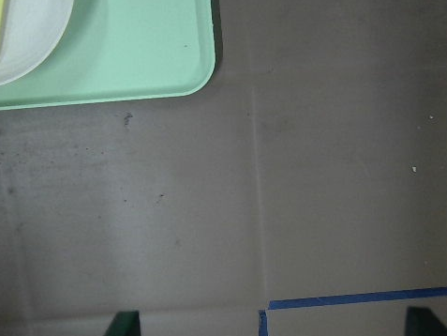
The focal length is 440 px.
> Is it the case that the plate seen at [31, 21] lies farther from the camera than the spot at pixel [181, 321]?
No.
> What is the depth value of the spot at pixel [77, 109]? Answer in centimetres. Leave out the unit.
42.5
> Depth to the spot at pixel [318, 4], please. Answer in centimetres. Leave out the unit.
39.9
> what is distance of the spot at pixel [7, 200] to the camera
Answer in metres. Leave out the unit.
0.446
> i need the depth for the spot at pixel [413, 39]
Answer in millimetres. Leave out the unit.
404
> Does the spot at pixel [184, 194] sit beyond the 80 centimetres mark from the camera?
No.
